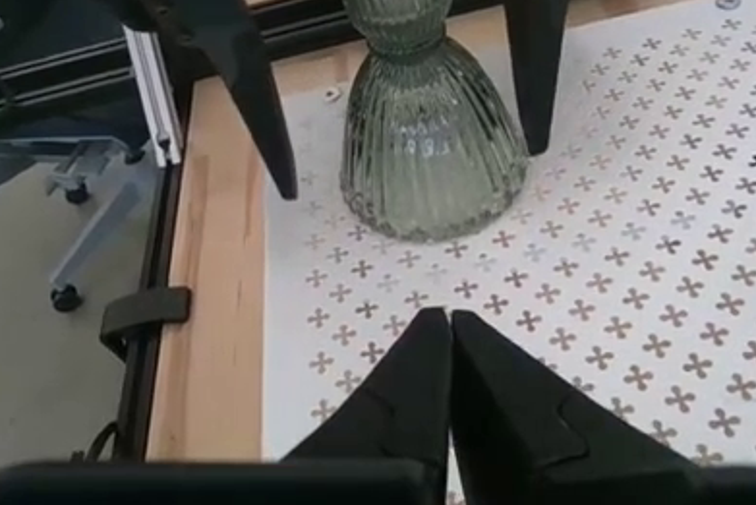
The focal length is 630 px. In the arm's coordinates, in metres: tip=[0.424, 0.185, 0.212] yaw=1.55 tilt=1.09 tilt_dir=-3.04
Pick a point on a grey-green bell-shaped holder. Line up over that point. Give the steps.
Grey-green bell-shaped holder: pixel (428, 89)
Where the gripper would land: (492, 480)
Error right in the picture ≈ -0.004 m
Error up in the picture ≈ 0.099 m
Picture right, in the arm's axes = (cos(yaw), sin(yaw)) = (cos(1.55), sin(1.55)) = (0.021, 1.000)
Picture up, in the arm's axes = (-sin(yaw), cos(yaw)) = (-1.000, 0.021)
Move = error right * picture right + error up * picture up = -0.004 * (0.021, 1.000) + 0.099 * (-1.000, 0.021) = (-0.099, -0.002) m
New position = tip + move = (0.424, 0.185) + (-0.099, -0.002) = (0.325, 0.183) m
Distance to move = sqrt((-0.099)^2 + (-0.002)^2) = 0.099 m
Lined up before moving (within 0.02 m)? 0.099 >= 0.02, so no
